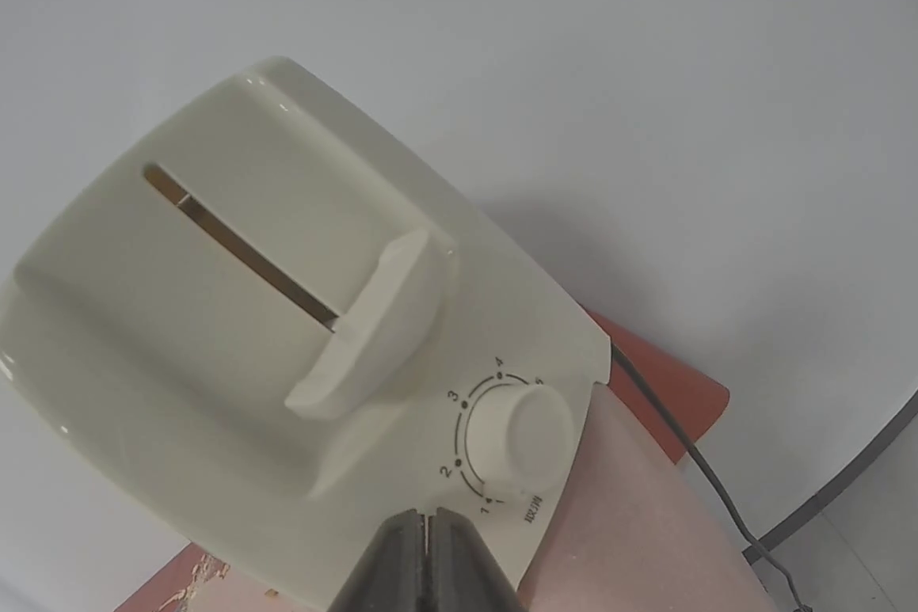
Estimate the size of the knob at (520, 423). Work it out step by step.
Physical span ~ 2.7 cm
Edges: (518, 491), (522, 384)
Span in the image = sqrt((522 - 518)**2 + (491 - 384)**2) = 107 px
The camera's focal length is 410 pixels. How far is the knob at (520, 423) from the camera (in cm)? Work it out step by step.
Distance from the camera = focal length * physical span / span in the image = 410 * 2.7 / 107 = 10.3 cm
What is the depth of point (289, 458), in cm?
8.4
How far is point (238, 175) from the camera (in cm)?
9.2
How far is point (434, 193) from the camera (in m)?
0.117
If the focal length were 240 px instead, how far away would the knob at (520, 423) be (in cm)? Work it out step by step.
Distance from the camera = focal length * physical span / span in the image = 240 * 2.7 / 107 = 6.1 cm
